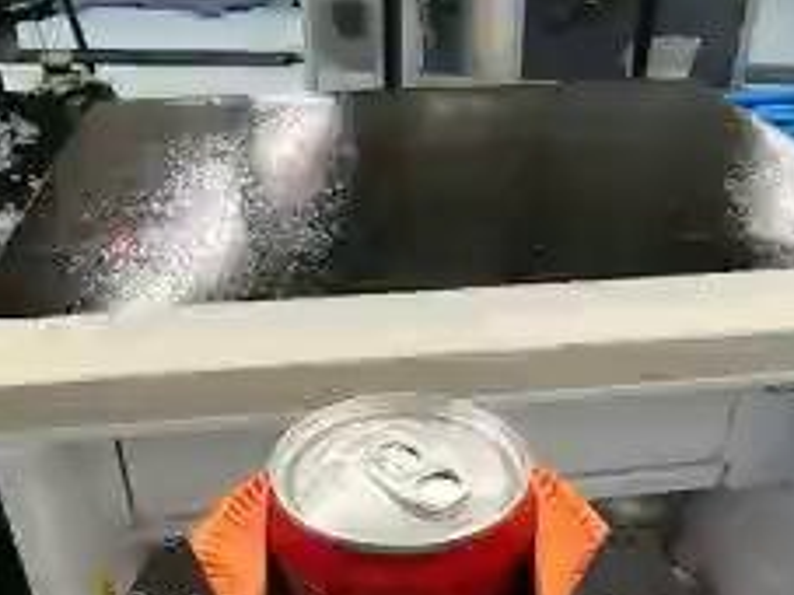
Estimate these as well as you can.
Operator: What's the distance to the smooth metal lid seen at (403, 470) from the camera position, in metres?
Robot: 0.18 metres
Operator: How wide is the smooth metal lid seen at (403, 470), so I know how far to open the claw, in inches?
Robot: 2 inches
